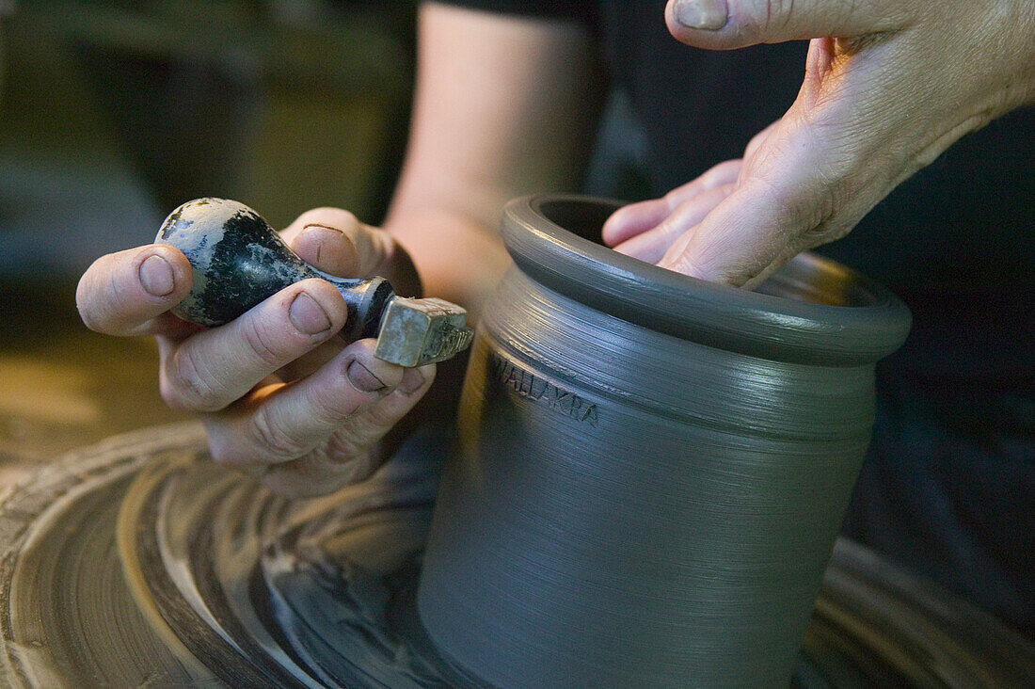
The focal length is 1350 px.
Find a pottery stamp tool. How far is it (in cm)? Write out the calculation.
Pixel: (273, 266)
Edges: (158, 232), (466, 347)
Size in the image = sqrt((466 - 158)^2 + (347 - 232)^2) = 329 px
Actual size ≈ 9.9 cm
Distance = focal length * actual size / size in the image = 1350 * 9.9 / 329 = 40.6 cm
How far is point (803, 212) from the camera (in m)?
0.424
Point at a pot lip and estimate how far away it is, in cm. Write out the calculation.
Pixel: (703, 296)
Edges: (504, 240), (899, 343)
Size in the image = sqrt((899 - 504)^2 + (343 - 240)^2) = 408 px
Actual size ≈ 12.0 cm
Distance = focal length * actual size / size in the image = 1350 * 12.0 / 408 = 39.7 cm
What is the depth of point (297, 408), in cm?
42.9
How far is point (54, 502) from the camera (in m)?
0.495
